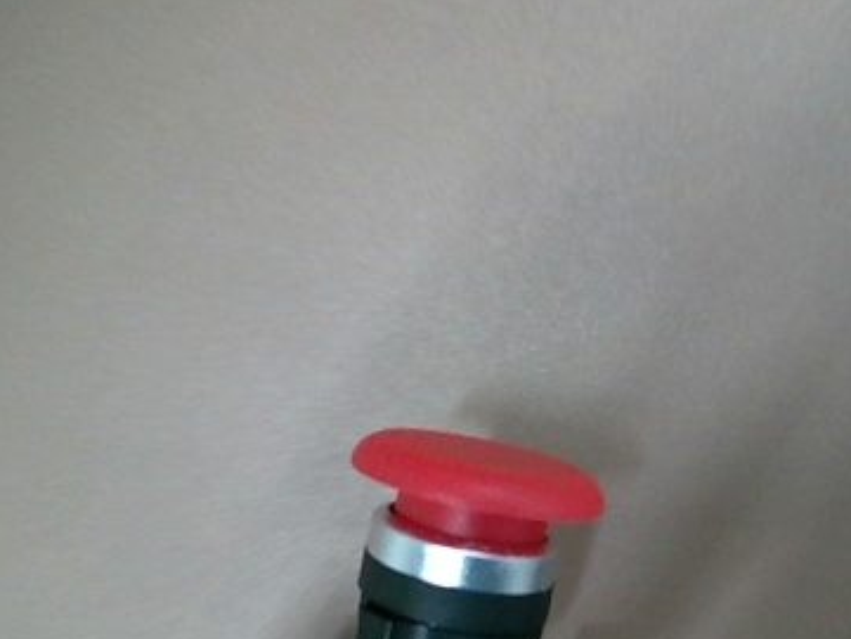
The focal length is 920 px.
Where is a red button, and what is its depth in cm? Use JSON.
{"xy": [488, 493], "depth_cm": 13.2}
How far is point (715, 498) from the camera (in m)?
0.178
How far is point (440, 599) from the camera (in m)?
0.130
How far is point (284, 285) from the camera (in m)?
0.187
